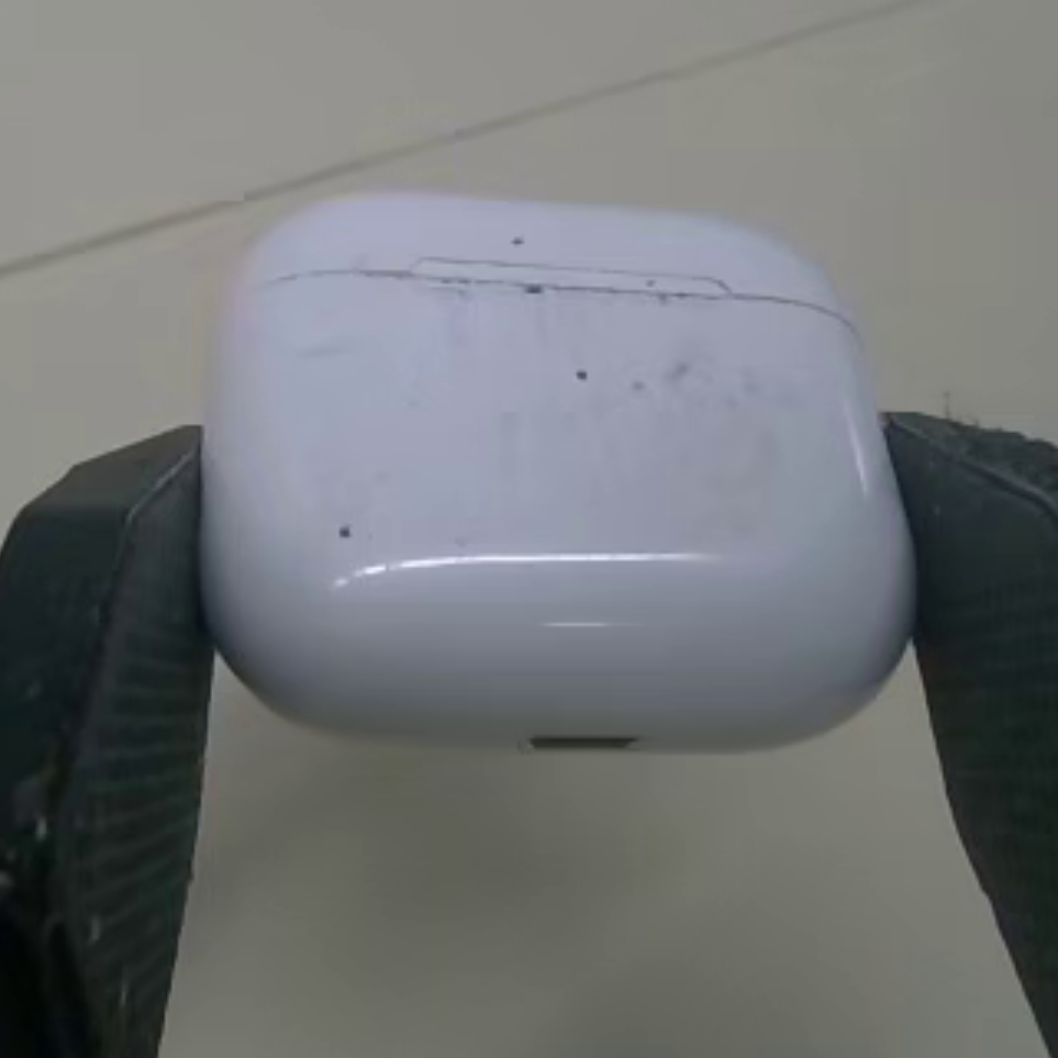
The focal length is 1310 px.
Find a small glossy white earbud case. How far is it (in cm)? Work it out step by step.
Pixel: (555, 476)
Edges: (204, 453), (898, 501)
Size in the image = √((898 − 204)² + (501 − 453)²) = 696 px
Physical size ≈ 4.8 cm
Depth = focal length × physical size ÷ size in the image = 1310 × 4.8 ÷ 696 = 9.0 cm
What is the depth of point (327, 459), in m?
0.086
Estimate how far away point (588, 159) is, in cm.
27.2
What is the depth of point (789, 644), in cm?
8.4
